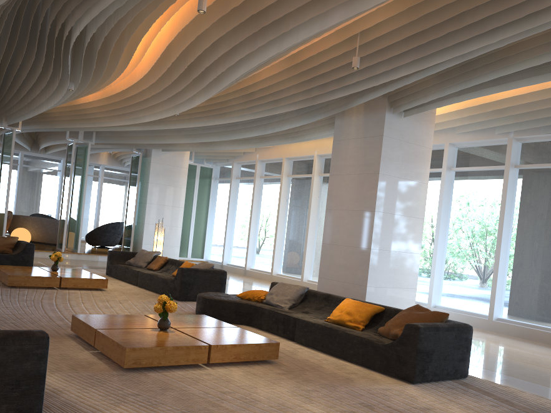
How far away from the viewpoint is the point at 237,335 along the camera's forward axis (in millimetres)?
5672

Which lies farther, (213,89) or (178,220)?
(178,220)

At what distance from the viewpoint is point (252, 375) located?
4940 millimetres

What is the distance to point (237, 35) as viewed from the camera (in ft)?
23.6

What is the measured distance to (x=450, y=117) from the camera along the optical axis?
10.6 meters

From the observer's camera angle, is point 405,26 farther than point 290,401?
Yes

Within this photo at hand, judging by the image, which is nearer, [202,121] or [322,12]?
[322,12]

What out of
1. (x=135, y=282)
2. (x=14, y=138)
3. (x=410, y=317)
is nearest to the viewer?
(x=410, y=317)

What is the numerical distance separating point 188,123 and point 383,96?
16.3 ft

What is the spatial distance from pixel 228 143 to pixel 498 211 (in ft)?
24.0

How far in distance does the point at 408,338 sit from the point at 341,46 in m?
4.18

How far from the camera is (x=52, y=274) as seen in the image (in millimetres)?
9473

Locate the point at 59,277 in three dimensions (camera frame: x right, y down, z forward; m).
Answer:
(-3.61, 1.20, 9.24)

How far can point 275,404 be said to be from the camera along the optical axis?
13.6 ft

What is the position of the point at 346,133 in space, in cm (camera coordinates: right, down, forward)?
(126, -129, 990)

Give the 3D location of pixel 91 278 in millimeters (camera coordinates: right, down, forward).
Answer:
(-3176, 1248, 9550)

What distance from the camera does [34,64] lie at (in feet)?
36.5

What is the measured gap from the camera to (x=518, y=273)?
31.9ft

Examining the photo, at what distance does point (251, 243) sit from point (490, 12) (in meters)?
11.8

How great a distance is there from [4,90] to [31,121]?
200 centimetres

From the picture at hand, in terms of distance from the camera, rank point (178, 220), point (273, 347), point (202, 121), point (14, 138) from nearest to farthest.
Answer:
point (273, 347)
point (202, 121)
point (14, 138)
point (178, 220)

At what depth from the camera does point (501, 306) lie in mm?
9901

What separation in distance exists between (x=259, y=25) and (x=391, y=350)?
395 cm
